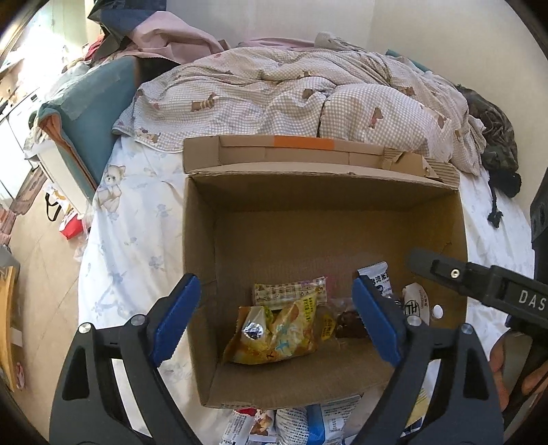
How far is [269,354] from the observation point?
6.46 inches

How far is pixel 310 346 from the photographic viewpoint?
0.198 m

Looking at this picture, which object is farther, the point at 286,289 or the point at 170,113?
the point at 170,113

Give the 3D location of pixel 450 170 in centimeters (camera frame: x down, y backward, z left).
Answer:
(-6.1, -19.0, -21.7)

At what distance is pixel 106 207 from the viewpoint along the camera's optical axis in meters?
0.301

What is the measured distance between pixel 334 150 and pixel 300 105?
15.9cm

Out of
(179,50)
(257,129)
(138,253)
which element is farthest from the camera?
(179,50)

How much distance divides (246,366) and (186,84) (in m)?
0.615

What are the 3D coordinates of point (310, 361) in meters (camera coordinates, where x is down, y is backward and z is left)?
(0.154, -0.190, -0.039)

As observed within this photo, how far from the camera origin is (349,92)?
358mm

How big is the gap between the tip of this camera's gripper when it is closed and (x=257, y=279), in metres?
0.104

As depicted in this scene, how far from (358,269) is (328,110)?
313 millimetres

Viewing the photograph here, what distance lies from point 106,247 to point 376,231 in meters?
0.404

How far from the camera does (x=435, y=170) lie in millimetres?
215

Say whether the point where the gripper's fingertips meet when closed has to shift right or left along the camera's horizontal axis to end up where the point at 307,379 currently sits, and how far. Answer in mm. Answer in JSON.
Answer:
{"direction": "right", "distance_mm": 30}

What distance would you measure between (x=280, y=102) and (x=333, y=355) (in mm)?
460

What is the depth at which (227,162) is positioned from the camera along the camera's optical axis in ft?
1.006

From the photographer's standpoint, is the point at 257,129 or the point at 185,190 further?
the point at 257,129

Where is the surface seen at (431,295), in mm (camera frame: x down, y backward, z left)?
(101, -210, -208)

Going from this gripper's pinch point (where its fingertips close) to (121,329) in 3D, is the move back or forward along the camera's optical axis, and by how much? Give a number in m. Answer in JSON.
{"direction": "back", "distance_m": 0.073}

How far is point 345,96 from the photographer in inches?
14.12

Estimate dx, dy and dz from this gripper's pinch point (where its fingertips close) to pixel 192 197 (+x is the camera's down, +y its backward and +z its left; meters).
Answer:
(-0.051, -0.014, 0.060)

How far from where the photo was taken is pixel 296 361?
190 mm

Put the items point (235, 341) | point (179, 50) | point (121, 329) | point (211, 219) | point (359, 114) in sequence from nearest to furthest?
point (121, 329) < point (235, 341) < point (211, 219) < point (359, 114) < point (179, 50)

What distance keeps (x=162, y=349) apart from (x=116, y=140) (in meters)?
0.567

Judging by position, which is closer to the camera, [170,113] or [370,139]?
[370,139]

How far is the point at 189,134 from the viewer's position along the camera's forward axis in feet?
1.366
